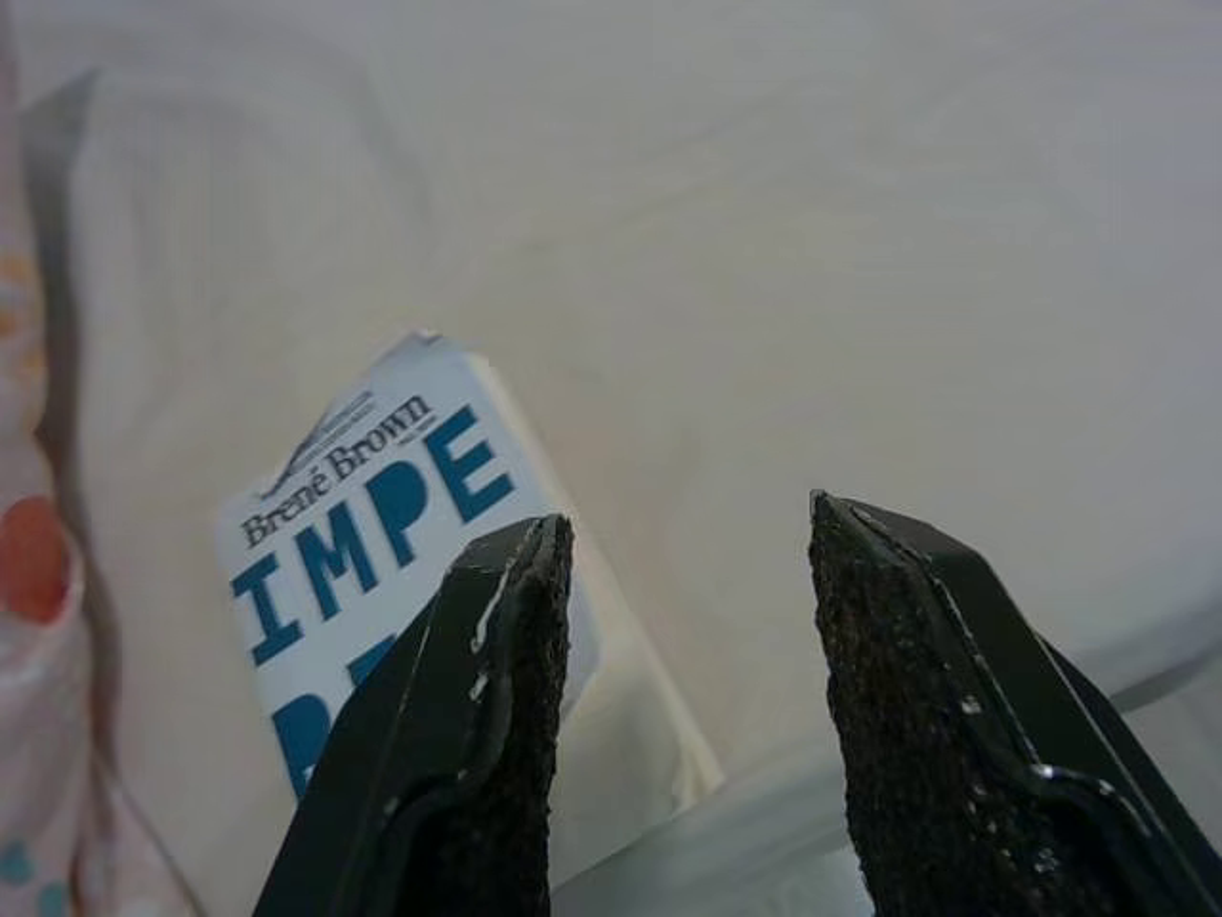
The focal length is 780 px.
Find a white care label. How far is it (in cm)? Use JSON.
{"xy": [340, 543], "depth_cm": 29.9}
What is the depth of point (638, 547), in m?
0.292
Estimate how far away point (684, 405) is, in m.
0.313
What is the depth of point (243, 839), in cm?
28.4
